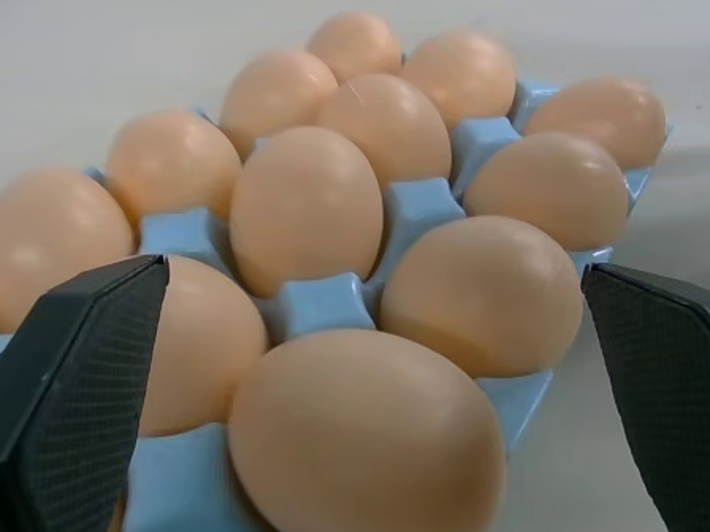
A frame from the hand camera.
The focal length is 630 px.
What depth does the camera see the egg seen at <366, 452> at? Answer in centimeters. Format: JSON
=> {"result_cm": 10}
What's the camera's distance to the spot at <208, 138>? Answer in centimeters. Format: JSON
=> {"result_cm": 17}
What's the distance from my viewpoint to the spot at <67, 423>? Answer in centimeters. Format: JSON
=> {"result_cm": 6}
